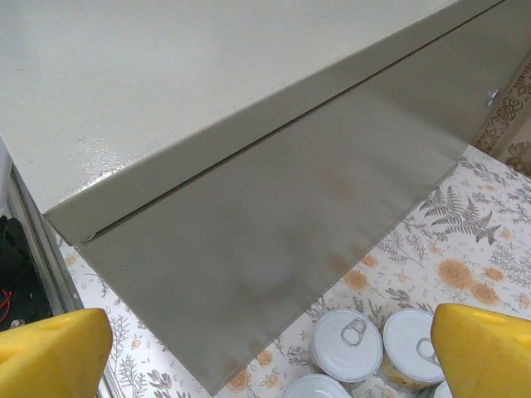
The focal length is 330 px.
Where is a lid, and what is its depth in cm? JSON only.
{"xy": [345, 342], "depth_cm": 34.2}
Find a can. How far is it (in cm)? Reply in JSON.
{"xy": [318, 383], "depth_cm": 31.8}
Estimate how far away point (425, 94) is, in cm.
24.5
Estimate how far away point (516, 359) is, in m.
0.064
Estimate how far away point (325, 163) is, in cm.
19.8
